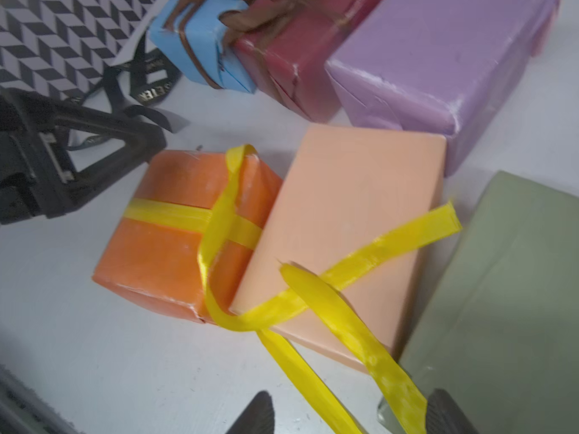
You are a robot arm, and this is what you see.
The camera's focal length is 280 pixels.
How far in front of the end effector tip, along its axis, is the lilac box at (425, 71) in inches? 7.3 inches
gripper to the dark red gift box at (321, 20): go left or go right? left
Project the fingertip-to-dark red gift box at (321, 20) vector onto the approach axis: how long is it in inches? 11.0 inches
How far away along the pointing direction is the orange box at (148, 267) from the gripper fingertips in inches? 5.3 inches
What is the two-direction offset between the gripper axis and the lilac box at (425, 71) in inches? right: 2.6 inches, up: 3.9 inches
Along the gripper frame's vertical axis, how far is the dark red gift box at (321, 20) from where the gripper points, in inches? up: 5.7 inches
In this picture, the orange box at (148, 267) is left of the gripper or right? left
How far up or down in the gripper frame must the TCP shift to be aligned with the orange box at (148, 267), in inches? down: 1.3 inches
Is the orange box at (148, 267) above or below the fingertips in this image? above
